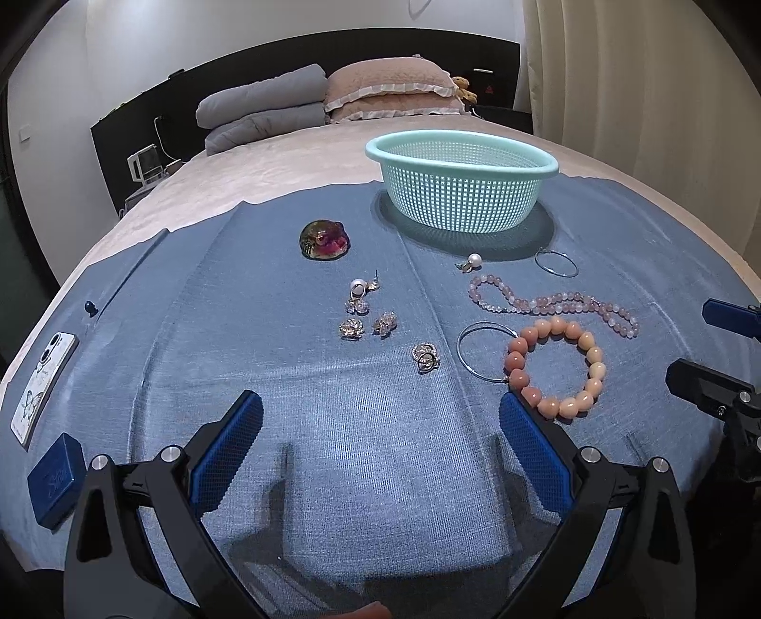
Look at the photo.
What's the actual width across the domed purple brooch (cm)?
4.6 cm
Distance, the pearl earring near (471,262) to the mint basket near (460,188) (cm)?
6.1 cm
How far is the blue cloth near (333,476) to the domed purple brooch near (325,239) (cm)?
18.7 cm
